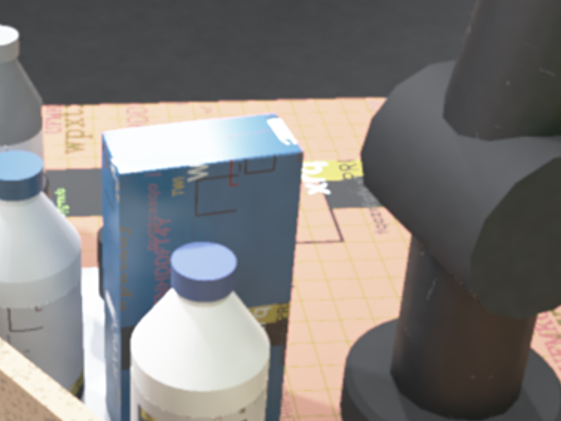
Which of the two, the bottle at pixel (203, 387) or the point at (97, 167), is further from the camera? Return JSON.
=> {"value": "point at (97, 167)"}
What distance separates the point at (85, 209) from the camera in centimetres? Return JSON.
=> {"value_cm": 85.1}
How much distance separates the camera from the point at (51, 223) in centimetres? Return JSON.
=> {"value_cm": 58.9}
How distant is the point at (107, 400) from the bottle at pixel (203, 387) in centimetres? Return JSON.
=> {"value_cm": 15.5}
Along the viewing direction, how far away is the point at (0, 342) in centimetres? Return JSON.
=> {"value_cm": 53.1}
What is the distance between the camera and the point at (313, 283) in centimetres? Return JSON.
=> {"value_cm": 79.3}
